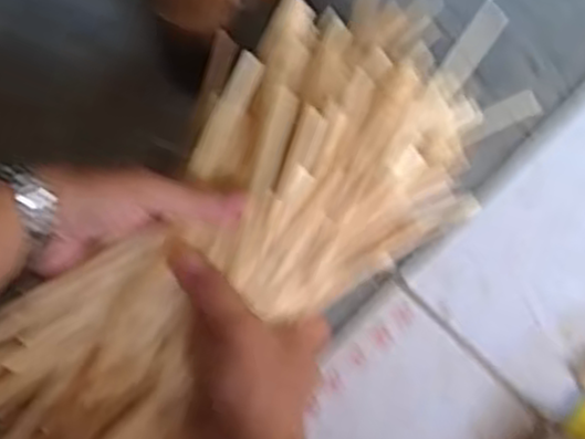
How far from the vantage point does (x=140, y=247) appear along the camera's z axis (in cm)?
51.1

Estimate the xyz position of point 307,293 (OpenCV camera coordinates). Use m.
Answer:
(0.009, 0.046, 0.522)

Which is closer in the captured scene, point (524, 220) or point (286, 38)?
point (286, 38)

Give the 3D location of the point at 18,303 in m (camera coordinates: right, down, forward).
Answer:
(-0.166, 0.051, 0.498)

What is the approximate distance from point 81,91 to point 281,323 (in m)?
0.292

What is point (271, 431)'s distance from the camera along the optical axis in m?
0.435

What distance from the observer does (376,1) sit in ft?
2.024

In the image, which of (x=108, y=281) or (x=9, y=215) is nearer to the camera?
(x=9, y=215)

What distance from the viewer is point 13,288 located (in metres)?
0.501

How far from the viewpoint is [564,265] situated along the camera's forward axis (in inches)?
25.37

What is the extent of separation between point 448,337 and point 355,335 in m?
0.066

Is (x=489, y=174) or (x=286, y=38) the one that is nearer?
(x=286, y=38)

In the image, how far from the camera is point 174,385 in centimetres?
49.4

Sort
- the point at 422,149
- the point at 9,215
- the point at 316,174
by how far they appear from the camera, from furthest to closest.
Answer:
the point at 422,149 → the point at 316,174 → the point at 9,215

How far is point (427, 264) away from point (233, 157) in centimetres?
19.0

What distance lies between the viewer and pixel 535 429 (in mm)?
583

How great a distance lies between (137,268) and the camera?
508 millimetres

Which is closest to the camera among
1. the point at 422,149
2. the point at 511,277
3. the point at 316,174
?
the point at 316,174

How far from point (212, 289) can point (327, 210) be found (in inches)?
3.37

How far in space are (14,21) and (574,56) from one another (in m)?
0.462

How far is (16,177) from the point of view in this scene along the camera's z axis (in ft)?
1.563

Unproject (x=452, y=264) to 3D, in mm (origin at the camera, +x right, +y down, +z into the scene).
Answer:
(119, 34, 636)

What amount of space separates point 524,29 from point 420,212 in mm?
258
